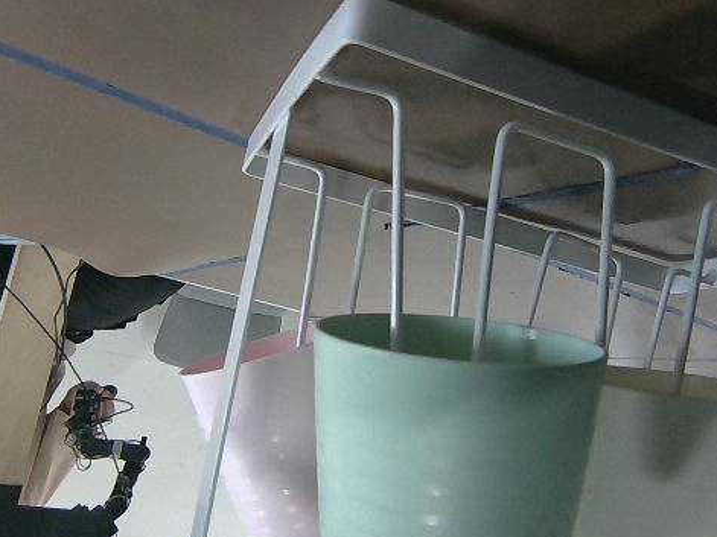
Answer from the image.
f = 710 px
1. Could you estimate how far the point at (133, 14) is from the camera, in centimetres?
20.9cm.
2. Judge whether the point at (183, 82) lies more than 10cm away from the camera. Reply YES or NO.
YES.
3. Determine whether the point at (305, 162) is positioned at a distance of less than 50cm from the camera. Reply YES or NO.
YES.
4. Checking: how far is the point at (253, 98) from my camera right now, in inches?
10.0in.
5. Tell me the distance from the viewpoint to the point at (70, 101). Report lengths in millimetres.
285mm.
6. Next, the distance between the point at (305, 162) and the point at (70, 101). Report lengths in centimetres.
9.9cm.
